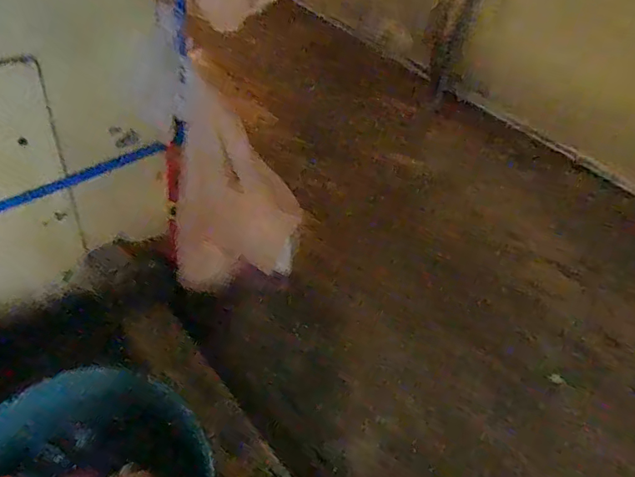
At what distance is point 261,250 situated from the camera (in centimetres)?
162.5

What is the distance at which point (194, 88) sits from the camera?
1.26 meters

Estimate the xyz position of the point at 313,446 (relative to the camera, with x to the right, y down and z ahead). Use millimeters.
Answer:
(-14, 474, 1142)

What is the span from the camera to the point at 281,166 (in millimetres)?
1550

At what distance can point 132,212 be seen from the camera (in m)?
1.49

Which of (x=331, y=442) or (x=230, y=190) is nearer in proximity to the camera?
(x=331, y=442)

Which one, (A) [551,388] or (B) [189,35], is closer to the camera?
(B) [189,35]

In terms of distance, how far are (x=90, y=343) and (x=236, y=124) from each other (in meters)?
0.71

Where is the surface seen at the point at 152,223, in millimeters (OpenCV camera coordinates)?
(-545, -51, 1558)

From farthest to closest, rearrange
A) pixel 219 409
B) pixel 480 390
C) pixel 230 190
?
pixel 230 190 → pixel 480 390 → pixel 219 409

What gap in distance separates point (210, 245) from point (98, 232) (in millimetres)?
337

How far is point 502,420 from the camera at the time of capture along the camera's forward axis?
1299 mm

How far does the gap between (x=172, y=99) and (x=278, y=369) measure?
0.73 metres

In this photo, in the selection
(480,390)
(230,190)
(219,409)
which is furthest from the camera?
(230,190)

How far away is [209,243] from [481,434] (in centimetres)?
87.1

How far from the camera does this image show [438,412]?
4.022 ft

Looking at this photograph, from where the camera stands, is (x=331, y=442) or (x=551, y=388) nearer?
(x=331, y=442)

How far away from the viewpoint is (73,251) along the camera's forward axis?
1.36 metres

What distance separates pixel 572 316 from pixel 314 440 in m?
0.75

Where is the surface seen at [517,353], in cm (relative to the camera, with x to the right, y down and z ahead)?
(49.1, 28.5, 129.7)

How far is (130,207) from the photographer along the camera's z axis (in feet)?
4.88

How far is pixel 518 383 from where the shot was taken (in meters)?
1.32

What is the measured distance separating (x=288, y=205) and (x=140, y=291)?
56.7 centimetres
